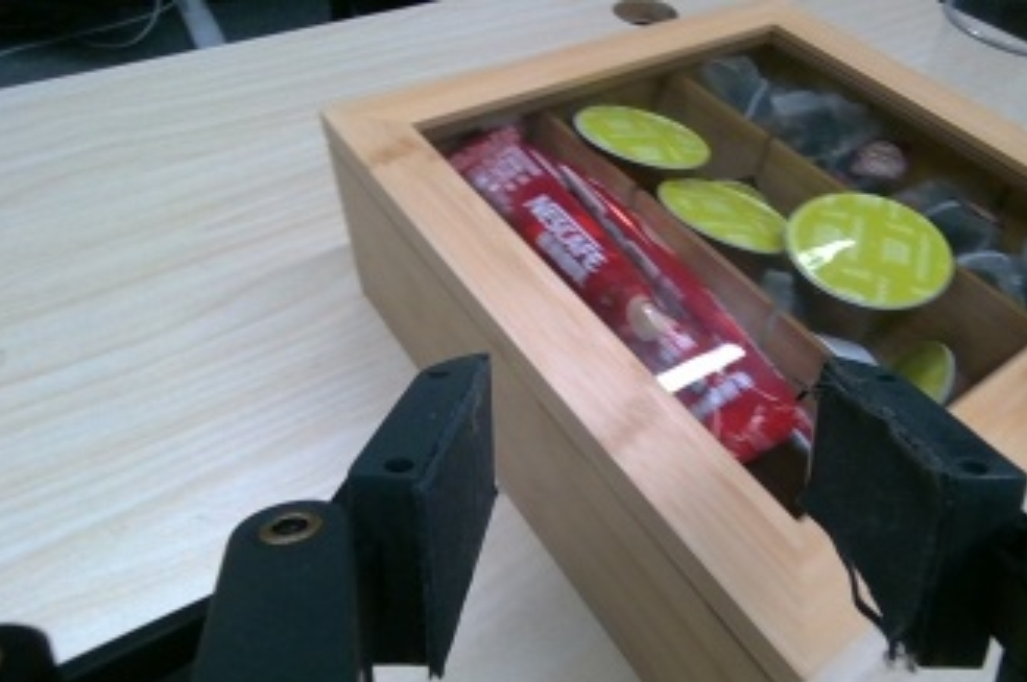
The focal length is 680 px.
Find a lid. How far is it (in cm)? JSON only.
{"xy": [868, 248], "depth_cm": 21.9}
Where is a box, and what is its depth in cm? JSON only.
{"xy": [712, 577], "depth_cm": 13.9}
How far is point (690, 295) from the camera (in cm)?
21.2
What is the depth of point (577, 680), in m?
0.204
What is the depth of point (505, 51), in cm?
45.5
